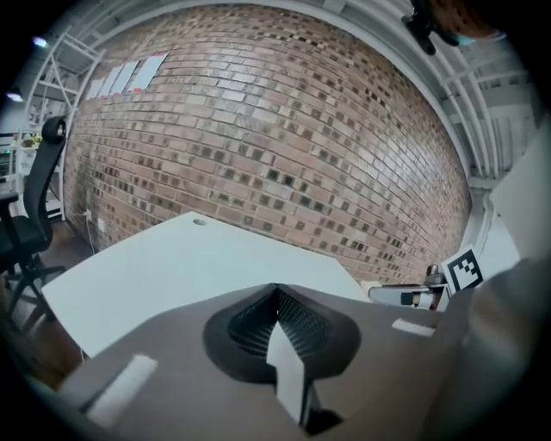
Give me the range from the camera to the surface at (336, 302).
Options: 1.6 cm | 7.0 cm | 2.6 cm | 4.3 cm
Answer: 7.0 cm
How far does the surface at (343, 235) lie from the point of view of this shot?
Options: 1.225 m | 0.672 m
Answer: 0.672 m
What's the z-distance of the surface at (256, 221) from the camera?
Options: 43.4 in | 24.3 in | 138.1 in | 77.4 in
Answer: 24.3 in
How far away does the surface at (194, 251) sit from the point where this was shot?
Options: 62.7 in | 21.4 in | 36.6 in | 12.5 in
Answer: 12.5 in
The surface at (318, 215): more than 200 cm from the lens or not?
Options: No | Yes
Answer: No
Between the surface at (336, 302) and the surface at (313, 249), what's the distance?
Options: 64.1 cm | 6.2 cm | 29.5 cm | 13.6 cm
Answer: 64.1 cm
